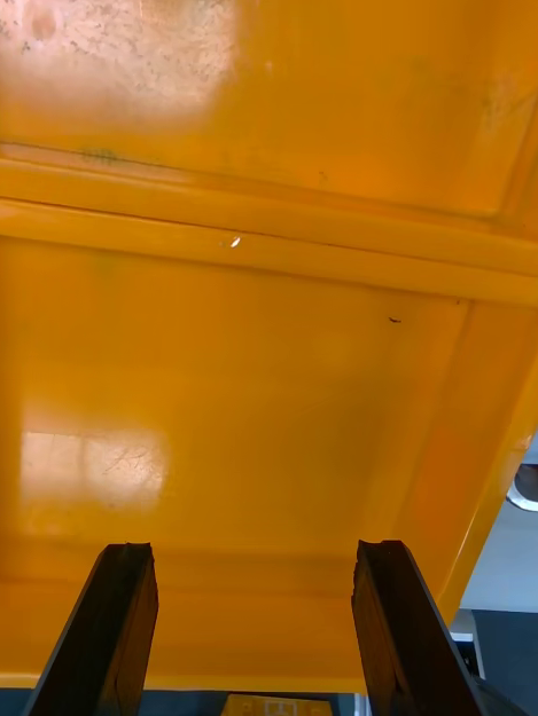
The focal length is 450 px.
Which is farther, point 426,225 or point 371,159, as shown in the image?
point 371,159

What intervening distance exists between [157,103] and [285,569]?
0.33 m

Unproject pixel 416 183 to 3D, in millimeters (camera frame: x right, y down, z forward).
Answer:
(83, -98, 251)

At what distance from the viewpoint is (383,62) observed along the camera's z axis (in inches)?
8.90

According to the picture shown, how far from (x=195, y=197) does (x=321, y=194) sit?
0.09 m

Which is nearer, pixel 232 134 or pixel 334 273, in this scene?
pixel 334 273

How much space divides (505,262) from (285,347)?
130mm

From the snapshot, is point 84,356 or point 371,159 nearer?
point 371,159

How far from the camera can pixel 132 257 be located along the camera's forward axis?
9.92 inches

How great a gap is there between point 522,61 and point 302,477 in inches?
11.01

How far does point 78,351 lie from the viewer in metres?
0.27

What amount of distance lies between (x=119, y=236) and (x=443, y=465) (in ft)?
0.80

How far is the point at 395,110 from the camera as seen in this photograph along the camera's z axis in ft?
0.77

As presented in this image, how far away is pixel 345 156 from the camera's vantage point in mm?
242

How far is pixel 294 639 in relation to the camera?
33.8 centimetres

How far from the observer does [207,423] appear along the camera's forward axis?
0.982 ft

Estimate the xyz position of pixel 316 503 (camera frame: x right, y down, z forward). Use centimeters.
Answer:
(3.4, 10.7, 33.5)

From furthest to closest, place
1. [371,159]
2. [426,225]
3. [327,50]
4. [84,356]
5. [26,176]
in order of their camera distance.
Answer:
[84,356], [371,159], [327,50], [426,225], [26,176]

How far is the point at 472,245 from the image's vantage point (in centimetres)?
20.2

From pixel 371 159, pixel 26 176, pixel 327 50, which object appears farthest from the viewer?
pixel 371 159

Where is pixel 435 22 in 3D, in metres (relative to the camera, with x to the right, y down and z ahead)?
(0.084, -0.169, 0.221)

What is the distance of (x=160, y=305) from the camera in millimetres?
265

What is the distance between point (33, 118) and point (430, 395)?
0.29 m
